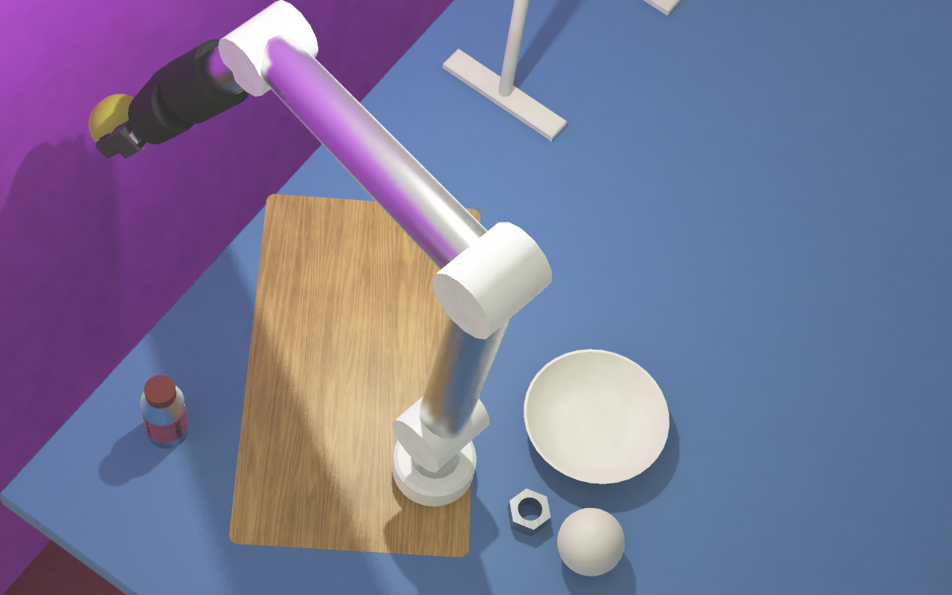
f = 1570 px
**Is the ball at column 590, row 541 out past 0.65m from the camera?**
Yes.

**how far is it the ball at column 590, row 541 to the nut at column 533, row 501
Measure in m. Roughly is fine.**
0.1m.

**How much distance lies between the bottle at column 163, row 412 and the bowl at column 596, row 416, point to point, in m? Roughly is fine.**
0.4m.

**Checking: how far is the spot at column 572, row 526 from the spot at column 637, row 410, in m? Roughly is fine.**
0.2m.

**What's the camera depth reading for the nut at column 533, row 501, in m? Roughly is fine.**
1.6m.

